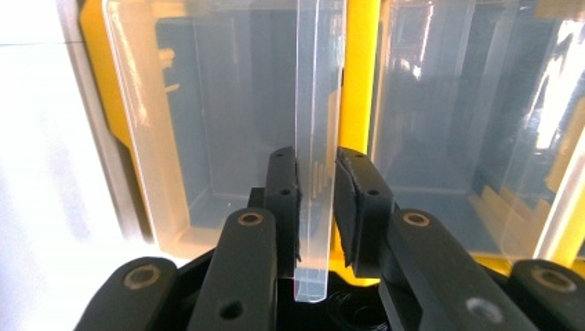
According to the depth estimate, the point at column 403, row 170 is 192 millimeters from the camera.
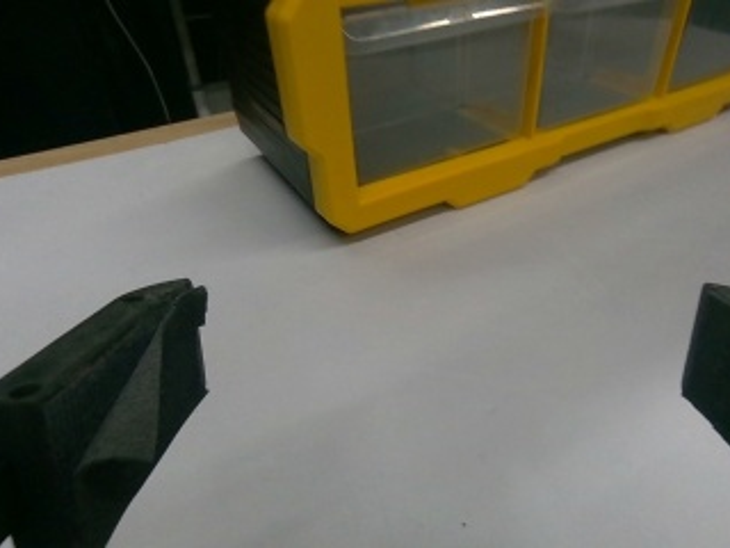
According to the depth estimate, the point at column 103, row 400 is 65 millimeters from the camera.
